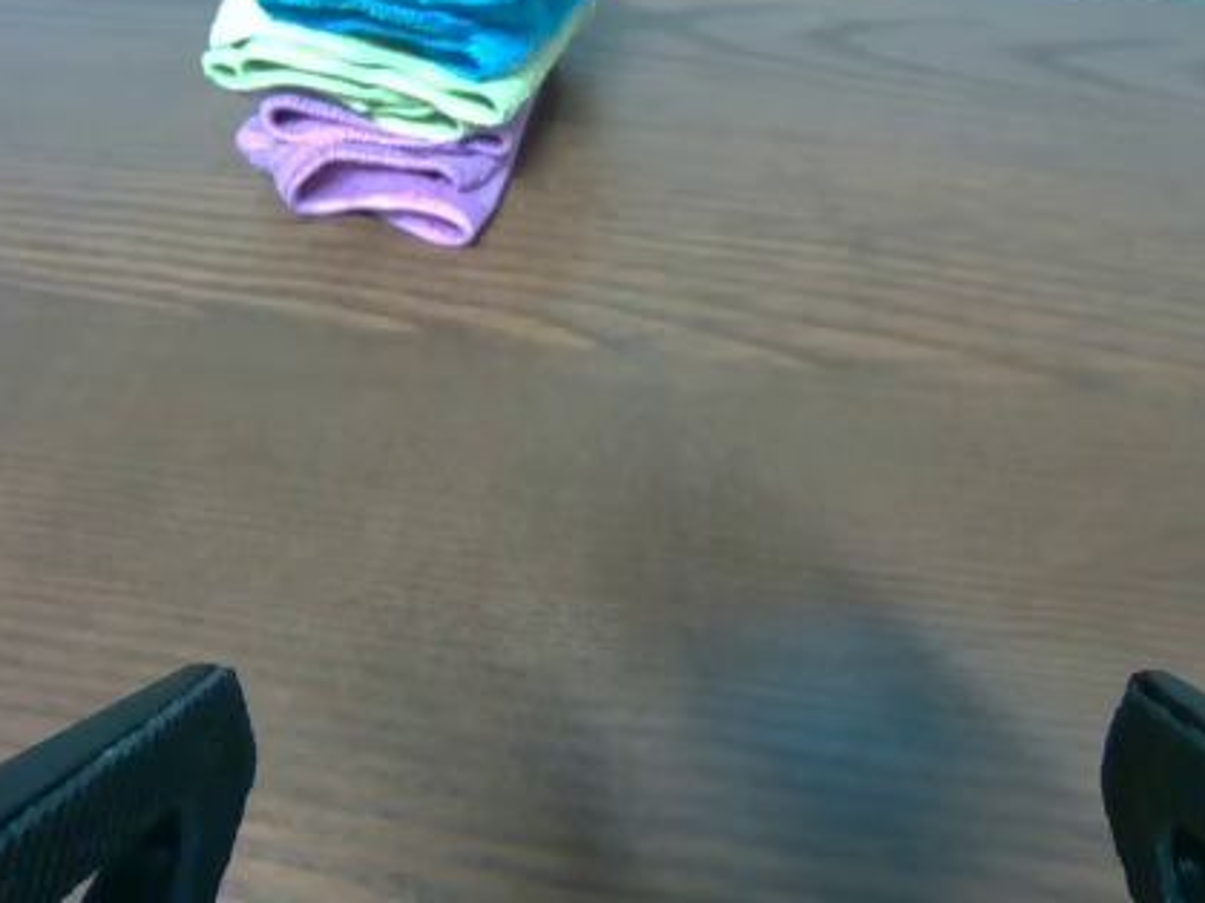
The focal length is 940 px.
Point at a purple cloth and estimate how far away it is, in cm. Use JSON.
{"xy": [349, 168], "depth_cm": 35.1}
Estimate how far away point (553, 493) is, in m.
0.28
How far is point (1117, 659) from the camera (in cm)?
24.9
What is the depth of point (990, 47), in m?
0.49
